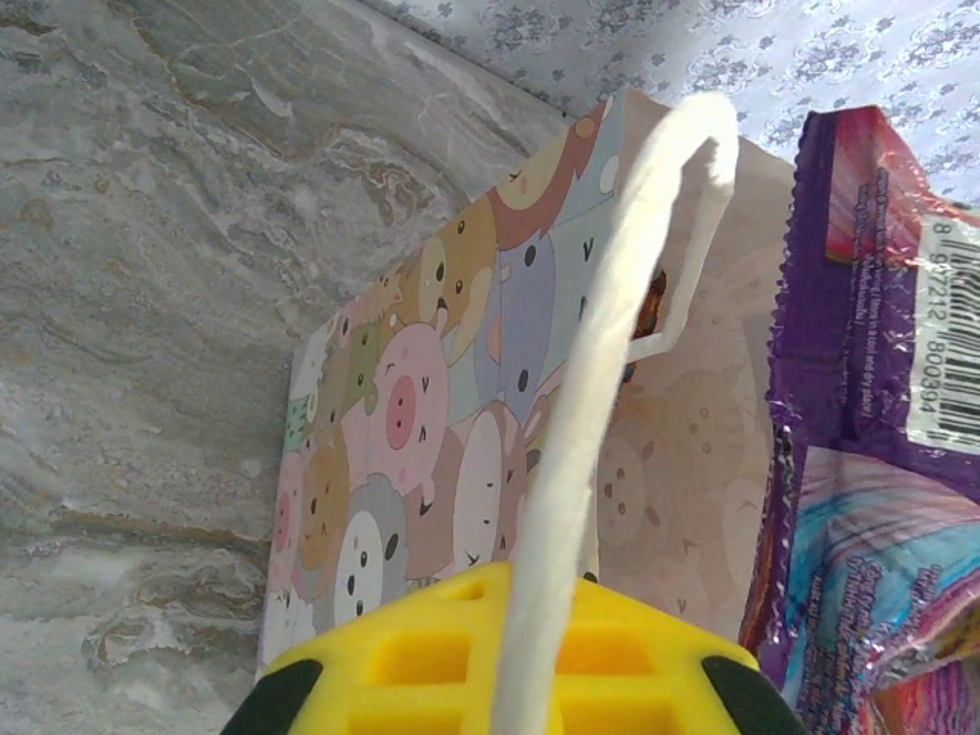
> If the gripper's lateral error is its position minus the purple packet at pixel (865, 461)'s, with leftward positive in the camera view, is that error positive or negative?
Positive.
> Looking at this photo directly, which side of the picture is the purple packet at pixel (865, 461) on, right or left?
Right.
